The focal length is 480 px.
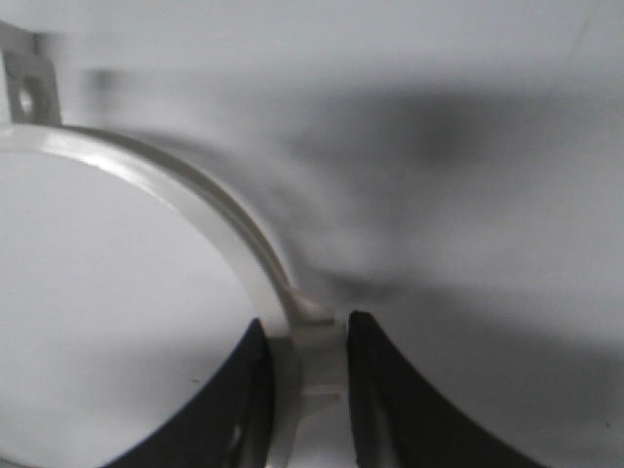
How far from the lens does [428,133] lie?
0.133 m

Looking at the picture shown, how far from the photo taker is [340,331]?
10.2cm

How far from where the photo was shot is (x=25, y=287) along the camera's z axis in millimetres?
144

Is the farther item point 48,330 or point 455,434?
point 48,330

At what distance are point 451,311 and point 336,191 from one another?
0.048 m

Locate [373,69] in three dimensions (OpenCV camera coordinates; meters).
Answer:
(0.018, -0.042, 0.131)

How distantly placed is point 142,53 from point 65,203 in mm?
49

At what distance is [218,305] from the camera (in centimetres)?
14.4

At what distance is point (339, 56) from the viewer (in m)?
0.131

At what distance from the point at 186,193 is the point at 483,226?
3.24 inches

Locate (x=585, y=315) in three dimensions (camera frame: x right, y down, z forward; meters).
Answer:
(0.078, 0.026, 0.137)

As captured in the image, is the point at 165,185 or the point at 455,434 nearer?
the point at 455,434

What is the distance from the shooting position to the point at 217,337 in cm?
14.5

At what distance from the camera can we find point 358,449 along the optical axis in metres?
0.064

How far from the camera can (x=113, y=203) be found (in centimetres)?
14.0

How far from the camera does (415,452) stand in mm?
63

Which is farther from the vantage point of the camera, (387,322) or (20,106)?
(387,322)

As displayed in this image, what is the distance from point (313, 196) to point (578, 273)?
7.8 cm

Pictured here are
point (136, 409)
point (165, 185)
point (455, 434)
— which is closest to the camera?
point (455, 434)

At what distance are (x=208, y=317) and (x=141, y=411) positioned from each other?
3.7 centimetres

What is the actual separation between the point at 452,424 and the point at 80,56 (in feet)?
0.423

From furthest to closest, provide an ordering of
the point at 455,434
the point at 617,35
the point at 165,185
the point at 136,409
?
1. the point at 136,409
2. the point at 617,35
3. the point at 165,185
4. the point at 455,434

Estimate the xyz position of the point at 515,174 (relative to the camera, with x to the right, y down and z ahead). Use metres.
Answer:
(0.057, -0.013, 0.133)
